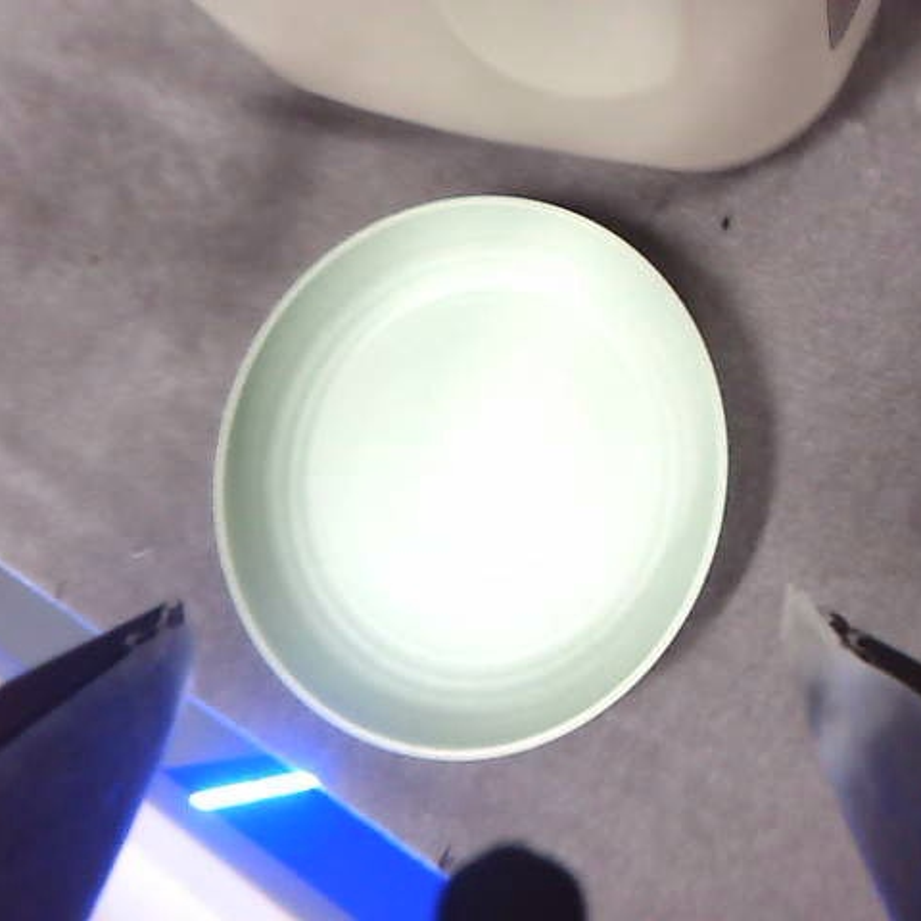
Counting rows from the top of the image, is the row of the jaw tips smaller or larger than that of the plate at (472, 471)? larger
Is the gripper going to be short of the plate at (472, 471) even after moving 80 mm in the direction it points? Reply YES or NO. YES
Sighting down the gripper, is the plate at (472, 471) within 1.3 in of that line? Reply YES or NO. NO
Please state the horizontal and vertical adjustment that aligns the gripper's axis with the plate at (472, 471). left: 9 mm / down: 50 mm
